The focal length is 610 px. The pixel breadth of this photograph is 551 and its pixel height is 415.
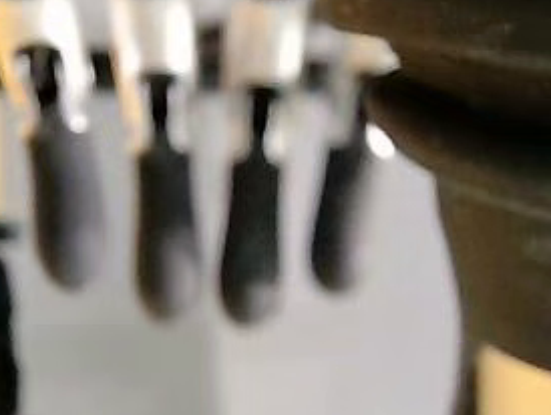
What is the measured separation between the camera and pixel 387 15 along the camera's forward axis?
0.068 meters

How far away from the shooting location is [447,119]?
0.072 m

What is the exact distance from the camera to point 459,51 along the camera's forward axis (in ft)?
0.210

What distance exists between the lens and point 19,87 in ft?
0.399

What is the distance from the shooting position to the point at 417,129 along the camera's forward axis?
76mm

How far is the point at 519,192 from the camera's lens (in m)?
0.064
